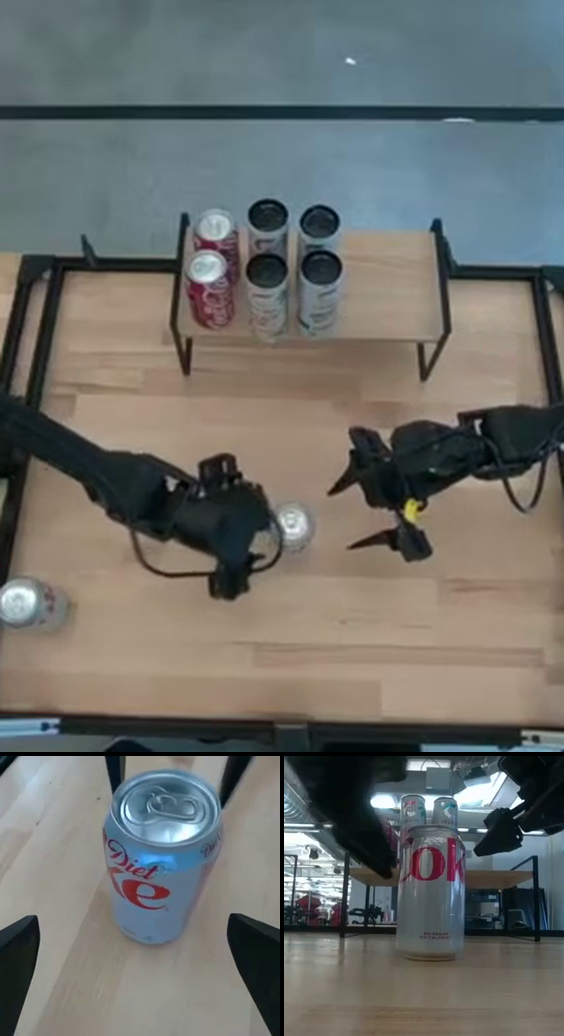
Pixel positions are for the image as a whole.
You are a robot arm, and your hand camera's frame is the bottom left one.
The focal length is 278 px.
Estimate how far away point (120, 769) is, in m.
0.179
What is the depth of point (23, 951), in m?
0.088
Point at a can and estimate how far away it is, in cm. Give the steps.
Location: (162, 857)
Opposite edges: (105, 857), (215, 857)
Apparent span = 215 - 105 = 110 px
Real span ≈ 5.6 cm
Distance from the camera = focal length * real span / apparent span = 278 * 5.6 / 110 = 14.2 cm
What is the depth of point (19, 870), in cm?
27.3
